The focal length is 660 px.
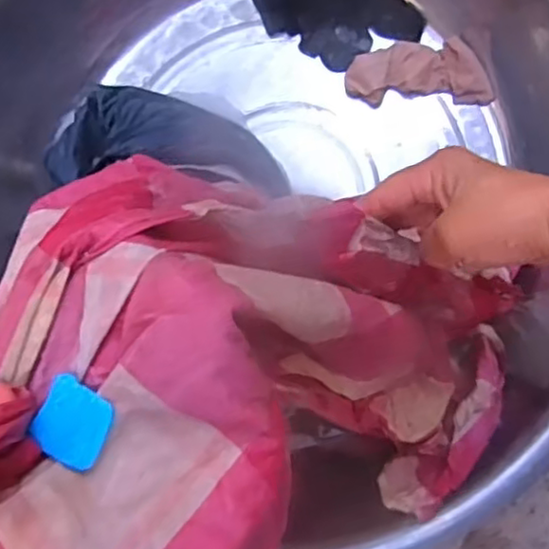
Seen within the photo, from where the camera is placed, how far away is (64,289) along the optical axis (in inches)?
10.20

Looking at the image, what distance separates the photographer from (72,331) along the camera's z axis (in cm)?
26.1

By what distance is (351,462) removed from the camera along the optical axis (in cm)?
79.2

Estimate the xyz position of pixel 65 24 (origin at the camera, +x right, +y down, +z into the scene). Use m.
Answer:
(-0.212, -0.259, 0.695)

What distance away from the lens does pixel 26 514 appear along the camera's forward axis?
23.6 centimetres

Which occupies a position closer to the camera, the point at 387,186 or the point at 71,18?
the point at 387,186

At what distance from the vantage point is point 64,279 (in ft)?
0.850

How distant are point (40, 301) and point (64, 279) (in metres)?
0.012

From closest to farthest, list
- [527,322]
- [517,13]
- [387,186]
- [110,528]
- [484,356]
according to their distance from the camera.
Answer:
1. [110,528]
2. [387,186]
3. [484,356]
4. [517,13]
5. [527,322]

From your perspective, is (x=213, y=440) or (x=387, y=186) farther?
(x=387, y=186)

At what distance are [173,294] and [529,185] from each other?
0.642 feet

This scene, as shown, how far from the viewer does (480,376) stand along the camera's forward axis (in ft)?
1.783

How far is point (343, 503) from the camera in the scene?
2.597 ft

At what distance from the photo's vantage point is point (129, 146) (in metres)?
0.723

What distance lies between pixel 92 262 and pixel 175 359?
0.168 feet

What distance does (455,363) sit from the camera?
0.535 m

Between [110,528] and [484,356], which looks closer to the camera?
[110,528]

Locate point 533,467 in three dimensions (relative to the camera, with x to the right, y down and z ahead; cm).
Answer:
(21.4, 15.9, 53.8)

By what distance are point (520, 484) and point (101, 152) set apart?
524mm

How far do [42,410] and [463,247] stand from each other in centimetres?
21.2

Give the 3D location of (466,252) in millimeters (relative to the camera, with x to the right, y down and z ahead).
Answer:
(103, -12, 343)

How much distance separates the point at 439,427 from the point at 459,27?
41.8 cm

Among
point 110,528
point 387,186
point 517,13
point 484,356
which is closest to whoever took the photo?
point 110,528
